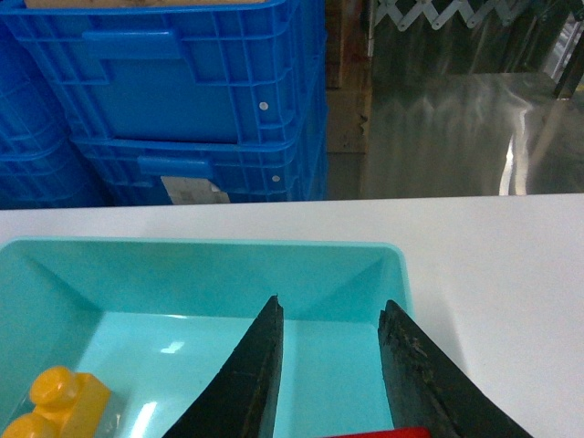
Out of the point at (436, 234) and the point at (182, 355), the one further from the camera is the point at (436, 234).
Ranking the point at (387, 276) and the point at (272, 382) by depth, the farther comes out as the point at (387, 276).
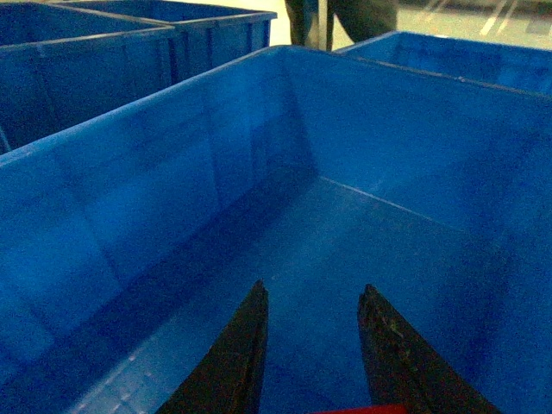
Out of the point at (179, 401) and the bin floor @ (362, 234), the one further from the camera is the bin floor @ (362, 234).
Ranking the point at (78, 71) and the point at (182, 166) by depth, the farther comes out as the point at (78, 71).
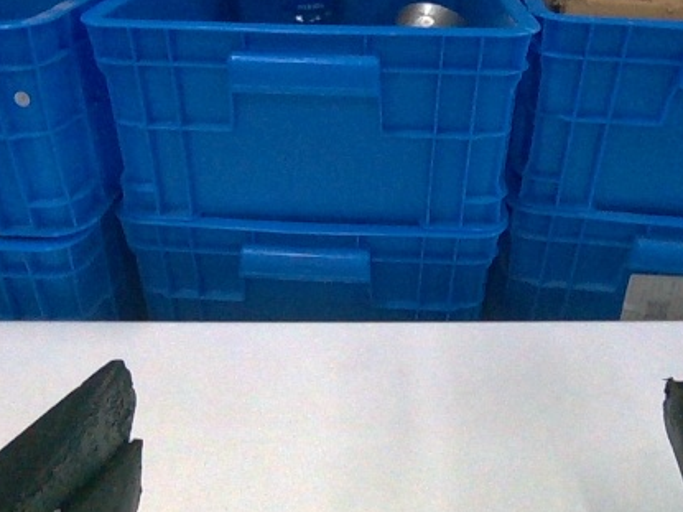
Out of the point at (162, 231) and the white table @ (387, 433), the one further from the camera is the point at (162, 231).
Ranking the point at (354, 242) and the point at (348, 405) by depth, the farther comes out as the point at (354, 242).
